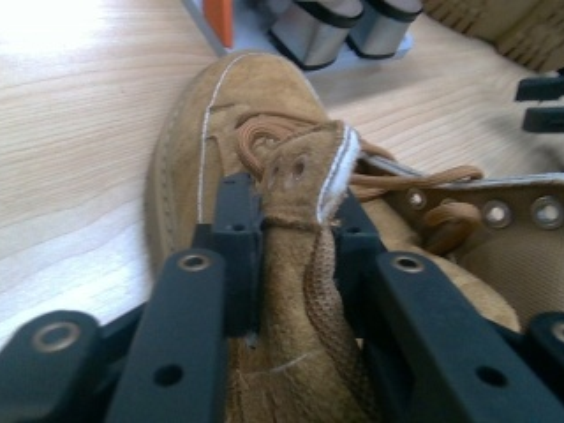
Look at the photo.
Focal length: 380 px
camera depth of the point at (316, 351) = 8 cm.
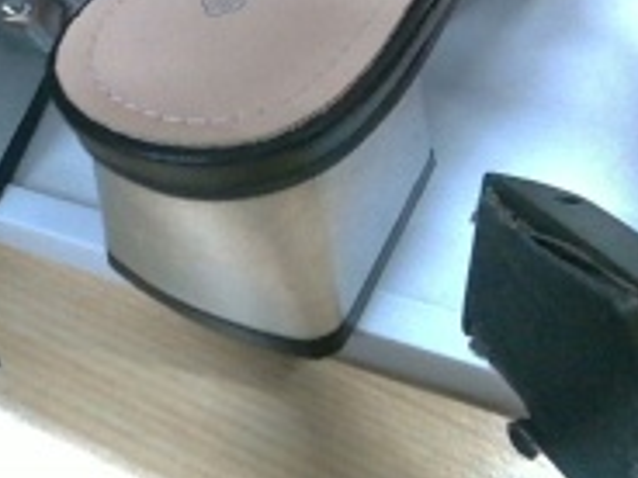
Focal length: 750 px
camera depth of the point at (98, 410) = 15 cm.
